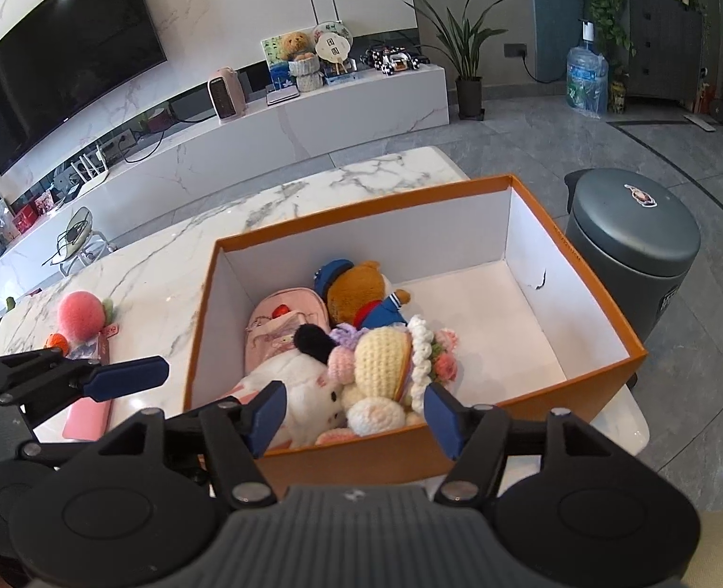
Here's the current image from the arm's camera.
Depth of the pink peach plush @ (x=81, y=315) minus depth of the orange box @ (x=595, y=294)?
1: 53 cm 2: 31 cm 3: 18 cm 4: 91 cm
3
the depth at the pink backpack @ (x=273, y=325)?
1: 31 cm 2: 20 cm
1
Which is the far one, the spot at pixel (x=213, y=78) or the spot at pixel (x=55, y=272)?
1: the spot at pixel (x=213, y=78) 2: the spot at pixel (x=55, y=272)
2
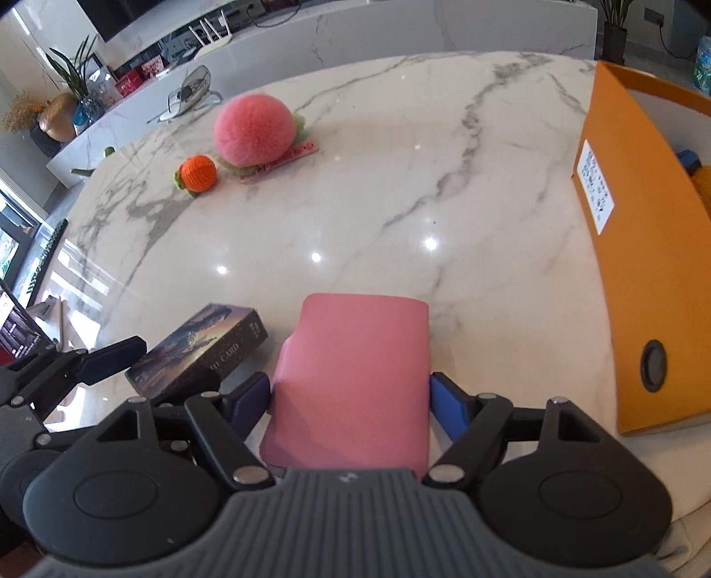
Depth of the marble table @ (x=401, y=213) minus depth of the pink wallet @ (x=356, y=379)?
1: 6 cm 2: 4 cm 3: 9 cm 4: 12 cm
4
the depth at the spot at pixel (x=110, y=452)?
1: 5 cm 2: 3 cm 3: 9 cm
1
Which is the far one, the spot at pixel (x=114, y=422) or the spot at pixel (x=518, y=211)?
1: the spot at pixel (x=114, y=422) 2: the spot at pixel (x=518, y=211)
2
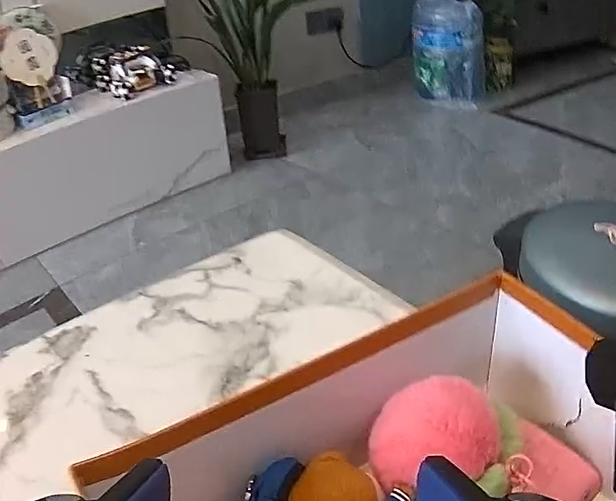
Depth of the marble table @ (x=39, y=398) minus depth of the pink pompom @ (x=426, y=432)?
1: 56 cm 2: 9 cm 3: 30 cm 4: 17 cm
4
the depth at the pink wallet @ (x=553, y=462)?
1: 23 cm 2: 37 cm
2
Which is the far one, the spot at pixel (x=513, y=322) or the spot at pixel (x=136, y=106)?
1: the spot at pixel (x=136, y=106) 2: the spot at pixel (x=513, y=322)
1
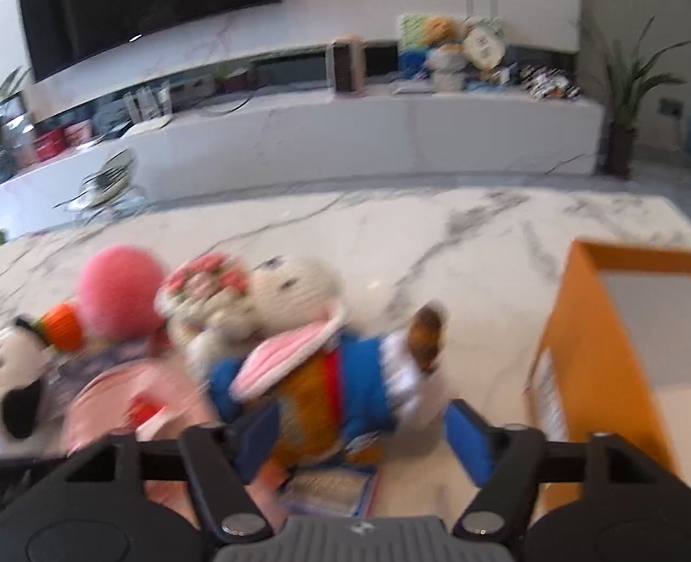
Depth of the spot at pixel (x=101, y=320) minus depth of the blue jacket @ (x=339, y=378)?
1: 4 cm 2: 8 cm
2
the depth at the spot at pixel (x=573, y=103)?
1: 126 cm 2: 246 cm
1
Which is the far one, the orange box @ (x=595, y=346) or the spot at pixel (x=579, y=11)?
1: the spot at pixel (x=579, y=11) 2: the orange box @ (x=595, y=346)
1
